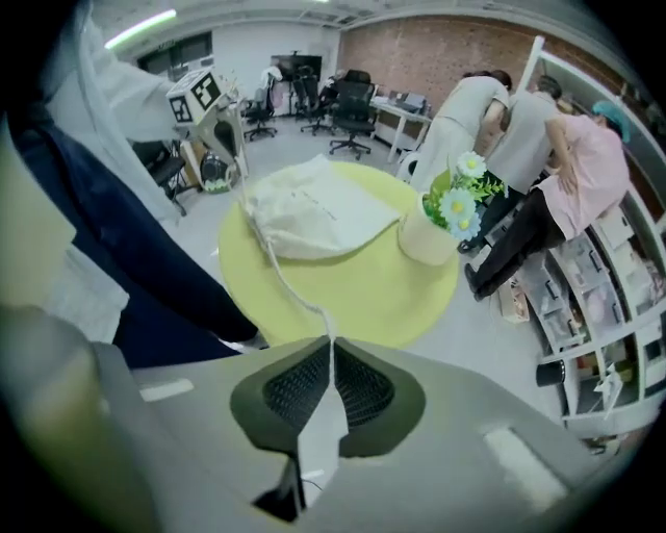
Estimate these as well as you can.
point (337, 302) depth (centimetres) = 21.5
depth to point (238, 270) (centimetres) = 22.7
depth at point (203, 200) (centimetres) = 129.1
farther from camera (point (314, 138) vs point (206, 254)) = point (314, 138)
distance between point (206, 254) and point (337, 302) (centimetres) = 121.9
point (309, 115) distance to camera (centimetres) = 222.9
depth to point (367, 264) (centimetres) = 25.3
